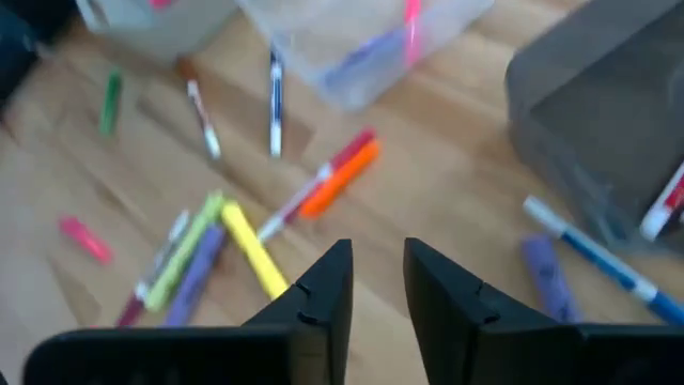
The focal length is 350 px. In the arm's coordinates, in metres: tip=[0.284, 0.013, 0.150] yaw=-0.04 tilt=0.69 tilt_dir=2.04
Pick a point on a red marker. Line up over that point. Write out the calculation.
Red marker: at (72, 228)
Spot straight below the gripper: (443, 264)
Gap right in the image ≈ -0.395 m
Gap up in the image ≈ 0.039 m
Image right, in the arm's axes = (cos(yaw), sin(yaw)) = (cos(-0.04), sin(-0.04)) = (0.999, -0.040)
Image up, in the arm's axes = (-sin(yaw), cos(yaw)) = (0.040, 0.999)
Move = gap right × image right + gap up × image up = -0.395 × (0.999, -0.040) + 0.039 × (0.040, 0.999) = (-0.393, 0.055) m
Goal = tip + move = (0.284, 0.013) + (-0.393, 0.055) = (-0.109, 0.068) m
Distance to move = √((-0.393)² + 0.055²) = 0.397 m
Lined up before the move (within 0.02 m)? 0.397 ≥ 0.02, so no
